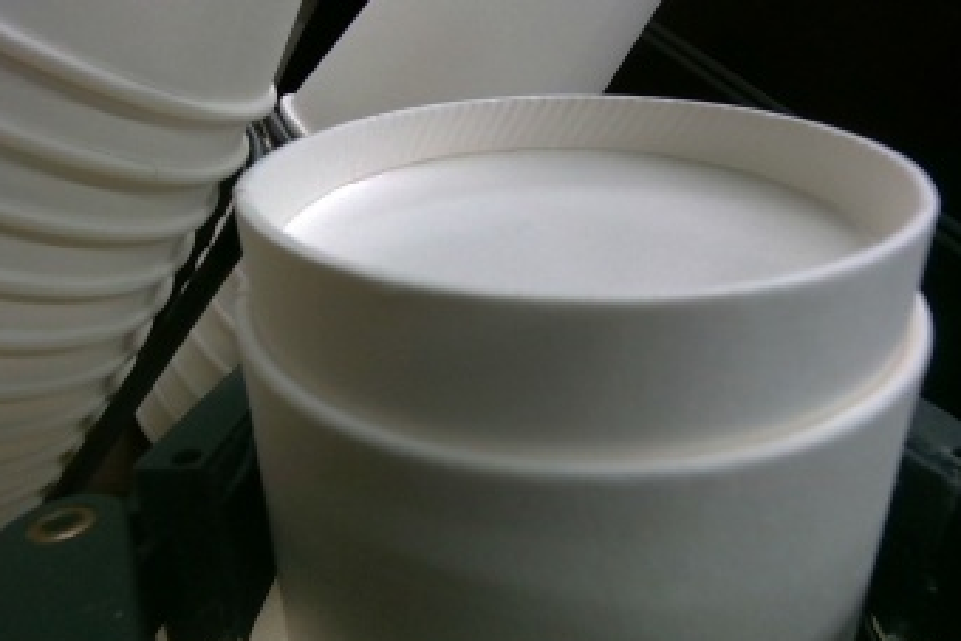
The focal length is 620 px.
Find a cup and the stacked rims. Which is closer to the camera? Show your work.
Cup: pixel (575, 382), depth ≈ 4.3 cm
Stacked rims: pixel (38, 255), depth ≈ 11.4 cm
Comparison: 4.3 < 11.4
Closer to the camera: cup
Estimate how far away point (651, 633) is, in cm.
5.2
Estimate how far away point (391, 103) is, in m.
0.169
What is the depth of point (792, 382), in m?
0.046
